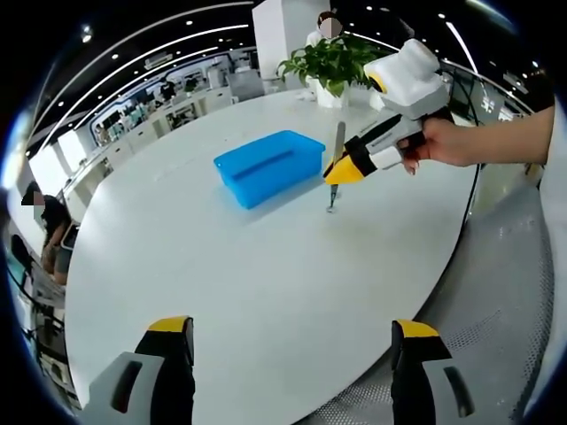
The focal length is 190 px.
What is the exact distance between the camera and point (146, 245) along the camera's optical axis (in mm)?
261

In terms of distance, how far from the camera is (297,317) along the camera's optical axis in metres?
0.181

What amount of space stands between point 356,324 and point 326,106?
76.9 cm

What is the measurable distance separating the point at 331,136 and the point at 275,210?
28.8 cm

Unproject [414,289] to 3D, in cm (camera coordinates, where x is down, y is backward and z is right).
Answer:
(7.2, -18.2, 14.4)

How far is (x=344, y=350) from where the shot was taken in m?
0.154

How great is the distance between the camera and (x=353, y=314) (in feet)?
0.577

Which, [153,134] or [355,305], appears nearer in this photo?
[355,305]

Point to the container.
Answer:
(267, 163)

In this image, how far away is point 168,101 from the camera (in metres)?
2.841

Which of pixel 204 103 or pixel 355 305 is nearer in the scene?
pixel 355 305

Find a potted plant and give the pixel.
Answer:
[332,62]

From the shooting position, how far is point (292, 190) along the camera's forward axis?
306 millimetres

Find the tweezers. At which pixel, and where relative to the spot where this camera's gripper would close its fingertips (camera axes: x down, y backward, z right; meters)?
(339, 140), offset (-0.167, -0.089, 0.053)

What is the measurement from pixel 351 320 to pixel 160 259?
0.932ft

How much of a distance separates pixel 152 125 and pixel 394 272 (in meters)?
2.721

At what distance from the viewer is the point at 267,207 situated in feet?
0.936

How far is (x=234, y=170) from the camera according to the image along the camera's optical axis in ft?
1.107

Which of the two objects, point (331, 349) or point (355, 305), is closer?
point (331, 349)

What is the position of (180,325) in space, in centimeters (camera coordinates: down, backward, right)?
(5.4, -8.0, -6.4)
